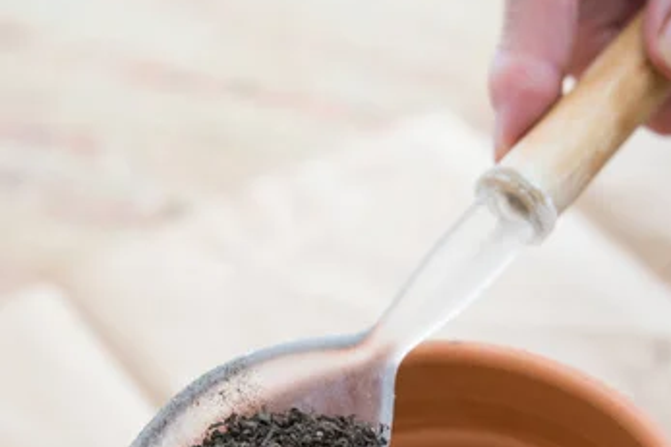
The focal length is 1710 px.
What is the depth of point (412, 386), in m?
0.370
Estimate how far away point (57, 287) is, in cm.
51.3
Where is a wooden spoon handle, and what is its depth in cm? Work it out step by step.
Position in the image: (586, 124)
Endpoints: (517, 196), (646, 55)
Apparent span = sqrt((646 - 517)^2 + (196 - 55)^2) = 191 px
Actual span: about 4.1 cm
Depth = focal length * actual span / apparent span = 1710 * 4.1 / 191 = 36.7 cm
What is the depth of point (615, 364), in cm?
47.6
